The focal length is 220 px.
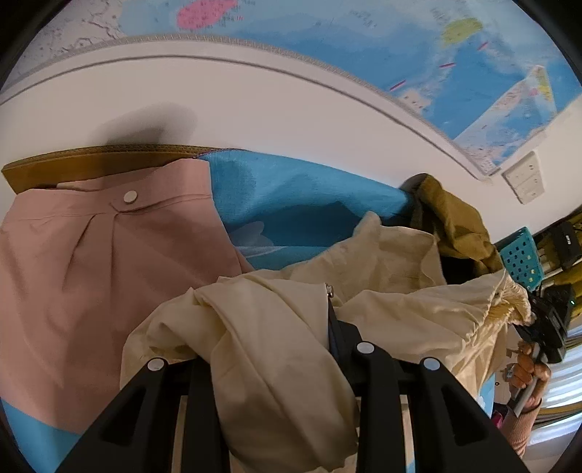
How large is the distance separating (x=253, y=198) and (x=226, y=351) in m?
0.18

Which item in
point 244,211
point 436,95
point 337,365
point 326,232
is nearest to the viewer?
point 337,365

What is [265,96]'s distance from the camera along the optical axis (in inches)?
6.11

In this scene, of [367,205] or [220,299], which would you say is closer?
[220,299]

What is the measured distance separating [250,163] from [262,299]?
0.17 m

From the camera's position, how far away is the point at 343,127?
193 mm

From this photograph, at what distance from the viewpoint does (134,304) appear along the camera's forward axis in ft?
0.41

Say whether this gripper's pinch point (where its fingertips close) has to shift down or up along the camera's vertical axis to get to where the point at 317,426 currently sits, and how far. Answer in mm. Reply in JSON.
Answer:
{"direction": "down", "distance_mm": 18}

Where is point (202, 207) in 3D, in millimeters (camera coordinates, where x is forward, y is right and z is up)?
(177, -77, 33)

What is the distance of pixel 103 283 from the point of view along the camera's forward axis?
121 millimetres

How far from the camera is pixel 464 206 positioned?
12.57 inches

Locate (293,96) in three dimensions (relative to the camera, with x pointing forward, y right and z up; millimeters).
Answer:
(157, 1, 127)

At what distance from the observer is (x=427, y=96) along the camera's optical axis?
144 mm

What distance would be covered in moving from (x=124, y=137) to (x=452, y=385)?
29.2 centimetres

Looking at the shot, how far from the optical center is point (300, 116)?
17.9 centimetres

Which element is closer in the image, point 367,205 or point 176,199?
point 176,199

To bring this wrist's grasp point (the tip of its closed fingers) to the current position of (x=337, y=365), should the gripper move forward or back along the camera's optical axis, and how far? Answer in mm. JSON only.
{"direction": "back", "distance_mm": 62}

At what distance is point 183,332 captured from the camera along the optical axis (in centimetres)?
7.9

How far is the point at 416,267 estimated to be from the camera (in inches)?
9.59

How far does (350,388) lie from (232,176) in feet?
0.69

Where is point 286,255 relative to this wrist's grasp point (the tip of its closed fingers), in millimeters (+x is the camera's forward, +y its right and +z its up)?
(89, -6, 26)

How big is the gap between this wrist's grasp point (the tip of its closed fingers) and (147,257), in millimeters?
116

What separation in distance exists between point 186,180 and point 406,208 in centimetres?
31.0

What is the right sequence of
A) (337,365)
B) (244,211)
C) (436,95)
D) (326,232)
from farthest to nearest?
(326,232), (244,211), (436,95), (337,365)

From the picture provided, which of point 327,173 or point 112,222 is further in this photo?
point 327,173

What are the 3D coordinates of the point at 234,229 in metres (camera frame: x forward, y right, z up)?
(0.245, -0.065, 0.020)

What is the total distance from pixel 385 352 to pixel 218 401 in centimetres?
6.1
